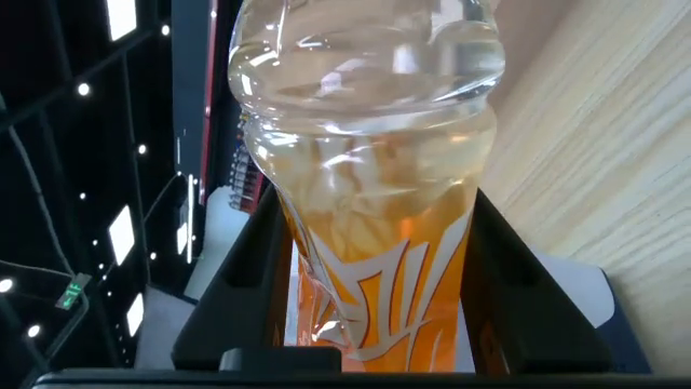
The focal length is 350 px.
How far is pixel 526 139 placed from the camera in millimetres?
277

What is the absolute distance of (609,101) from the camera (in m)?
0.208

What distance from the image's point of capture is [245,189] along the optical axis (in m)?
2.125

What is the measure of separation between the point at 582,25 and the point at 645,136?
11.2 centimetres

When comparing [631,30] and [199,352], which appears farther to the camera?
[631,30]

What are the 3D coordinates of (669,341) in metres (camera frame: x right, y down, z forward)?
(0.140, 0.061, 0.150)

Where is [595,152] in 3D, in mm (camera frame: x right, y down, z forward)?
(151, -26, 209)

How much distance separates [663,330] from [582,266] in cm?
3.9

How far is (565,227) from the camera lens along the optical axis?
0.219 m

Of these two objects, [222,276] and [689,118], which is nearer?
[222,276]

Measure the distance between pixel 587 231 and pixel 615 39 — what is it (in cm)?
12.1

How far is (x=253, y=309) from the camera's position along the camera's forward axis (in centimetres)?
7.7

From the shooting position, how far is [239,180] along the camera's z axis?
6.884ft

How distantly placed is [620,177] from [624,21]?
10.1 cm

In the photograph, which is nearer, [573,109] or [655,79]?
[655,79]

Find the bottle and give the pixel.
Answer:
[371,216]

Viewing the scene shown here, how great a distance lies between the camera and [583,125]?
0.734 ft

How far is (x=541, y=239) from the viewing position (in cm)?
23.7
